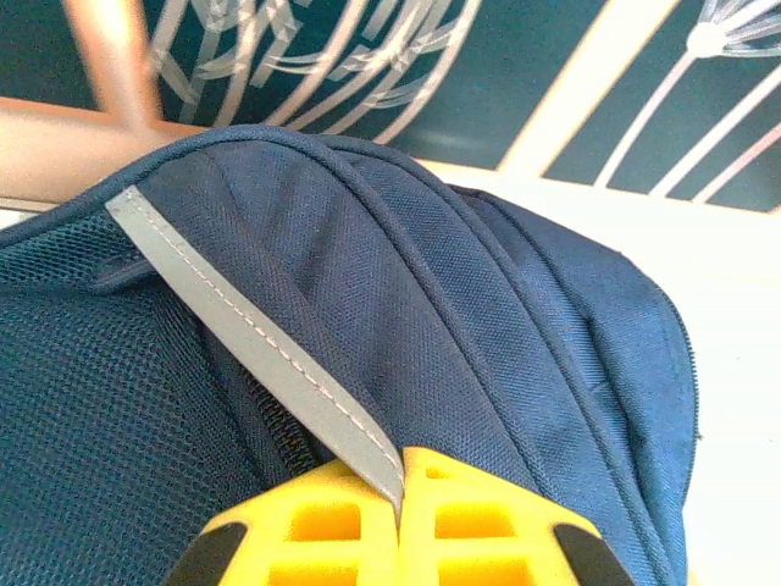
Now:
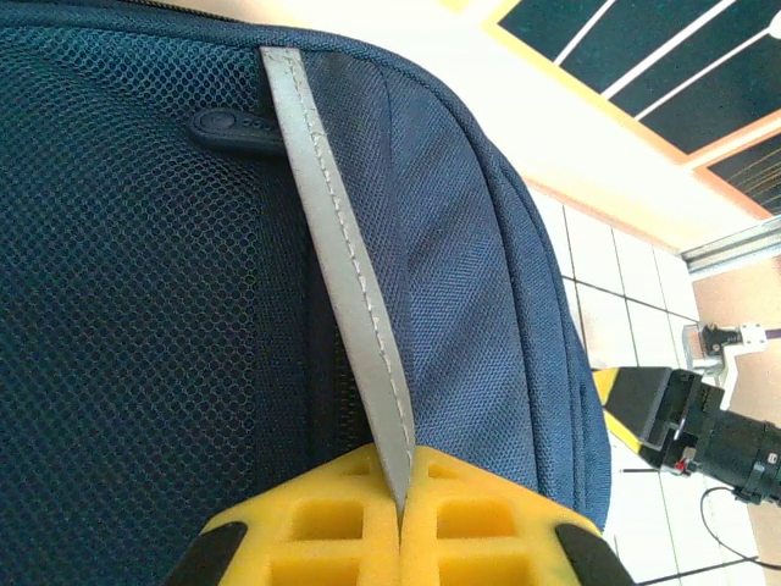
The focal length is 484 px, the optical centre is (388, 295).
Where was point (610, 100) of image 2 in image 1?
[661, 198]
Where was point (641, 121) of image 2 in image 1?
[700, 204]
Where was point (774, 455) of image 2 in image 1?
out of view
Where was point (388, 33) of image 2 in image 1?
hidden
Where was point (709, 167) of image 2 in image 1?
out of view
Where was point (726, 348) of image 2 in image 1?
out of view
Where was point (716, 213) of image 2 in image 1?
out of view
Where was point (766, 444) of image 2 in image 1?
out of view
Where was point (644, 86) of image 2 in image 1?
[689, 182]
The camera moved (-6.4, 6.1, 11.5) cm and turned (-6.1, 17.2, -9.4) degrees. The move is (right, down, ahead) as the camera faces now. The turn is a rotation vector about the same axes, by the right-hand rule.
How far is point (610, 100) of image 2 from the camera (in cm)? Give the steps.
In image 1: (661, 198)
Lens distortion: small
Corrected for the turn = (661, 198) rotated by (6.1, -17.2, 9.4) degrees = (511, 188)
Shift in x = 511 - 610 = -99 px
Pixels from centre = 511 - 388 = 123 px
Depth = (focal length * move right - pixels from centre * move ahead) / shift = (484 * (-6.4) - 123 * 11.5) / (-99) = (-3097.6 - 1414.5) / (-99) = -4512.1 / (-99) = 45.6 cm
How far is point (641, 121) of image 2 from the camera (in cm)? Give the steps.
In image 1: (700, 204)
Lens distortion: small
Corrected for the turn = (700, 204) rotated by (6.1, -17.2, 9.4) degrees = (540, 201)
Shift in x = 540 - 641 = -101 px
Pixels from centre = 540 - 388 = 152 px
Depth = (focal length * move right - pixels from centre * move ahead) / shift = (484 * (-6.4) - 152 * 11.5) / (-101) = (-3097.6 - 1748) / (-101) = -4845.6 / (-101) = 48.0 cm
